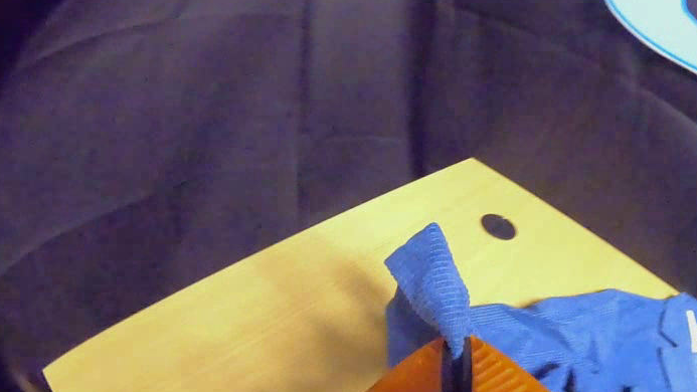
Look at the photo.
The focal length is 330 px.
The blue shirt at (646, 361) lies at roughly 7.2 inches from the camera.
Out of the tabletop at (233, 361) and the spot at (187, 206), the one further from the camera is the spot at (187, 206).
From the lens, the spot at (522, 257) is about 13.6 inches away.
Measured from the camera, the spot at (291, 191) is 27.1 inches away.
From the lens, the spot at (627, 62) is about 9.7 inches away.
The range from the camera to the spot at (288, 379) is 8.7 inches.
